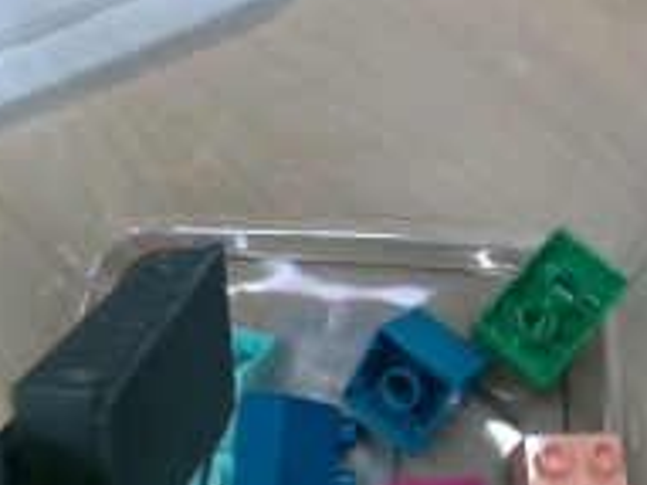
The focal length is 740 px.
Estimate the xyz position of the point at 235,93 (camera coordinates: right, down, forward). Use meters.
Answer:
(-0.027, -0.047, 0.237)

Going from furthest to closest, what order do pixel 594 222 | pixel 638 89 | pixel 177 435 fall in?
pixel 594 222
pixel 638 89
pixel 177 435

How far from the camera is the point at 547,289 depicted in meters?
0.246

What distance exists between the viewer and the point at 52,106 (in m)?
0.239

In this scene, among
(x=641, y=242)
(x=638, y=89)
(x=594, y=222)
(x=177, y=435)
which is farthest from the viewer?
(x=594, y=222)

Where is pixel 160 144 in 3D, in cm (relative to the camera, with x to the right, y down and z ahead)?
(-5.5, -3.4, 26.4)

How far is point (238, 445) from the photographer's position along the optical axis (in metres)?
0.230

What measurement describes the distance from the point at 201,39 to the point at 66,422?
166 mm

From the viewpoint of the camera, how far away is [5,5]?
0.677 ft

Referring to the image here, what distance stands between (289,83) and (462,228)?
97 mm

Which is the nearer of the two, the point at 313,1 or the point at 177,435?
the point at 177,435

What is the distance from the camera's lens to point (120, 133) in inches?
10.14

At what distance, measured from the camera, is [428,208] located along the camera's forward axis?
281 mm

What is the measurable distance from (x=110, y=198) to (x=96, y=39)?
3.37 inches

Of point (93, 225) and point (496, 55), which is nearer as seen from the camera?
point (496, 55)

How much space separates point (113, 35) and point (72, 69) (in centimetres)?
2.0

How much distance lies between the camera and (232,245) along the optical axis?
0.295m

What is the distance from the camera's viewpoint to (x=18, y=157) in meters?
0.245

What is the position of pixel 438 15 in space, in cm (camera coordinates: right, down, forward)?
(3.1, -6.1, 19.4)

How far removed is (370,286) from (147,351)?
8.22 inches

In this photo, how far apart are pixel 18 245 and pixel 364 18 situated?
14.1 cm

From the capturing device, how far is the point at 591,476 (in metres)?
0.218

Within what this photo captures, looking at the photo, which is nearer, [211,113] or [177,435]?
[177,435]
